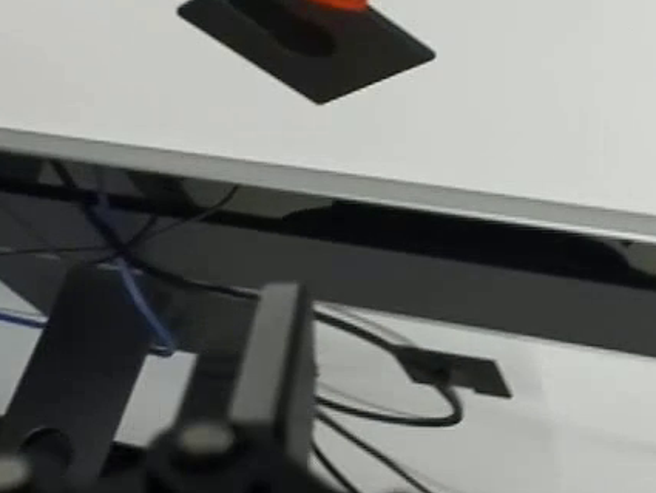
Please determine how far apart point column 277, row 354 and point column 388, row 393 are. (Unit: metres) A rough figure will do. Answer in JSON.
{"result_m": 0.78}
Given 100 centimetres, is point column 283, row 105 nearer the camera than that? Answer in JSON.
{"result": true}
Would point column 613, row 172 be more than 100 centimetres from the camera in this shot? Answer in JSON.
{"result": false}
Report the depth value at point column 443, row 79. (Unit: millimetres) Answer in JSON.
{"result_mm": 447}
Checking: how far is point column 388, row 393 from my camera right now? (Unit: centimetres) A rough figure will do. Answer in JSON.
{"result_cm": 91}
